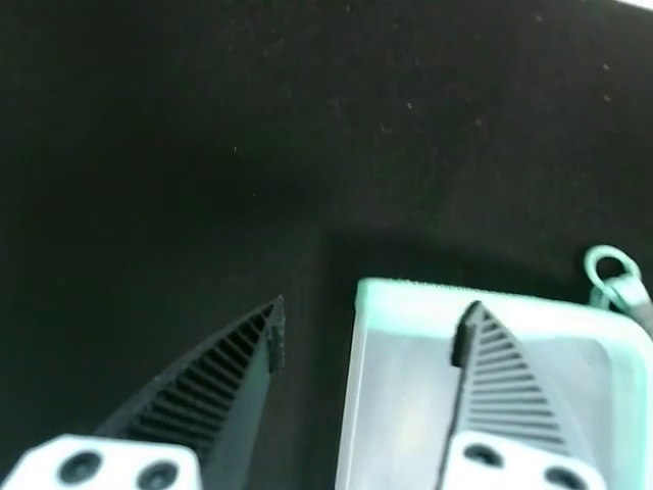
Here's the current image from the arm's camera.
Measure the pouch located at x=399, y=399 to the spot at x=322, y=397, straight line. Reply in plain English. It's about 3.4 cm.
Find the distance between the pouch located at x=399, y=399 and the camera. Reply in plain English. The depth is 20.3 cm.
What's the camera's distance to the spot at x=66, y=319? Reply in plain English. About 22.4 cm.
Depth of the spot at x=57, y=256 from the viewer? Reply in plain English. 23.2 cm from the camera.
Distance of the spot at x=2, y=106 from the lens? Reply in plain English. About 25.1 cm from the camera.
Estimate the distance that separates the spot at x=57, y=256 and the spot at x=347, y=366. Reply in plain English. Estimated: 15.4 cm.
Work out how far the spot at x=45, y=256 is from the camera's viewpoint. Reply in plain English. Around 23.2 cm.
